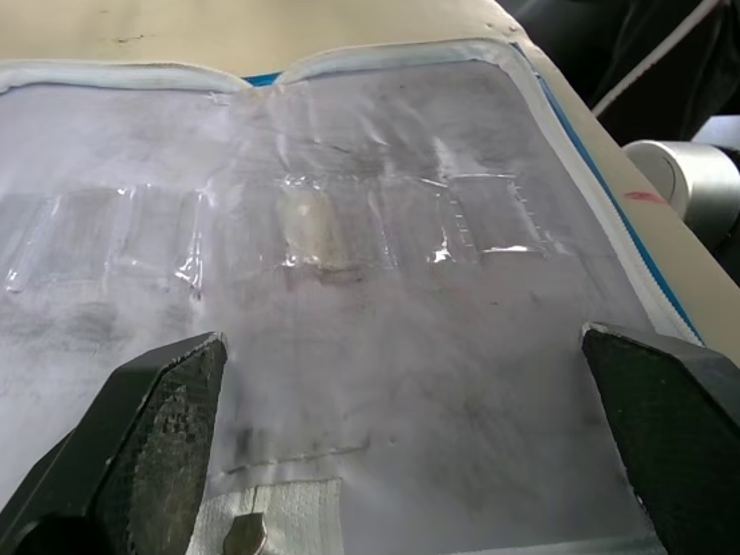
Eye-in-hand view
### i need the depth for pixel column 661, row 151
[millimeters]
approx. 318mm

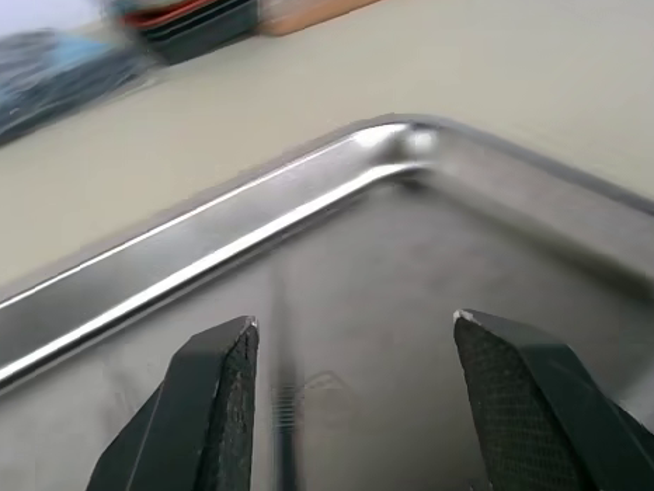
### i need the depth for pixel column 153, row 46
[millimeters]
approx. 460mm

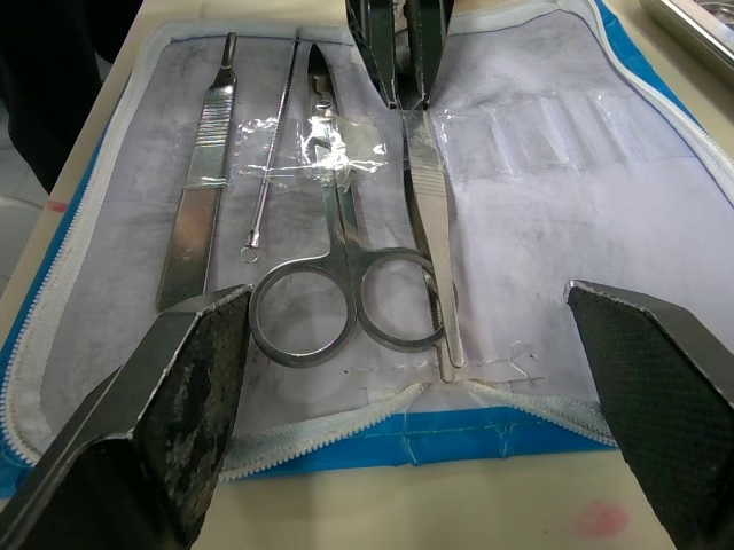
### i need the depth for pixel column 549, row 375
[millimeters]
approx. 93mm

